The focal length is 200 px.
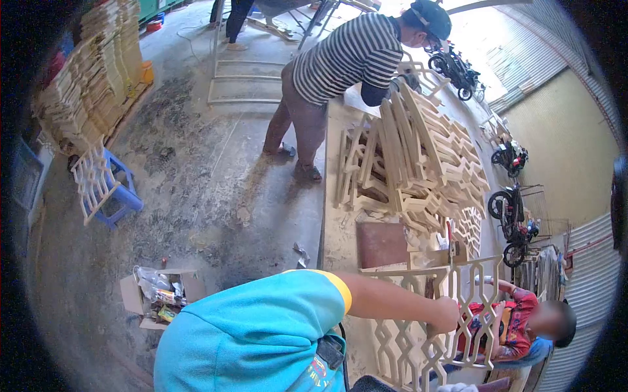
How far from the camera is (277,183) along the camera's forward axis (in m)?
1.49

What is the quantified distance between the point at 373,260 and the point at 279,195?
3.312 ft

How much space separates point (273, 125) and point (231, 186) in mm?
531

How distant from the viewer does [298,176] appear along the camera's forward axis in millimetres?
1567

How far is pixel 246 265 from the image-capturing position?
1202 mm

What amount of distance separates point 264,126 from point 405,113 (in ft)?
4.52

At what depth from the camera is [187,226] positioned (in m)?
1.13

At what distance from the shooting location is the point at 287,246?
1373mm

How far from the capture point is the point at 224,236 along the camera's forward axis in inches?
47.76

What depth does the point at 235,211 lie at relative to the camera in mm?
1299

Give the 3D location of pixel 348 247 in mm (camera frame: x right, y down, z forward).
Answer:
(93, 134, 634)

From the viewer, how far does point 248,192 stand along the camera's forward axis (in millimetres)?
1381

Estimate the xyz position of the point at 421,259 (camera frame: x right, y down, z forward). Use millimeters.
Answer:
(408, 214, 712)

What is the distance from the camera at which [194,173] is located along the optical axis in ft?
4.10

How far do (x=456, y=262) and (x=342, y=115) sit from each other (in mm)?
781

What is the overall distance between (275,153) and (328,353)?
1.48m

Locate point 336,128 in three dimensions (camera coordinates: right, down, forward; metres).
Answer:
(0.068, -0.310, 0.762)

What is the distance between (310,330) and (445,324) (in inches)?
12.09
